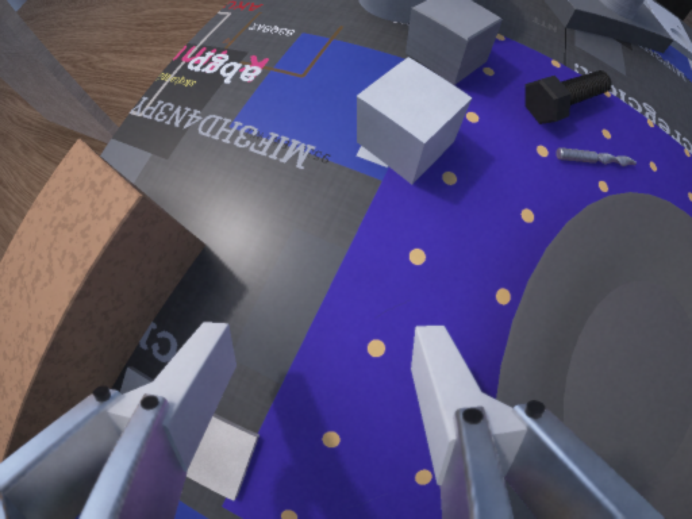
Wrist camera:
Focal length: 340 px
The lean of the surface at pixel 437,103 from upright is 90 degrees.
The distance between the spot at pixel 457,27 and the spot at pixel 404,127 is 0.08 metres.
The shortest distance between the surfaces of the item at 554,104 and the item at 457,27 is 0.03 metres.
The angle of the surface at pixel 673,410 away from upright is 90 degrees.
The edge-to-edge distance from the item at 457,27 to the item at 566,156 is 0.07 metres.
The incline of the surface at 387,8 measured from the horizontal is 80 degrees.
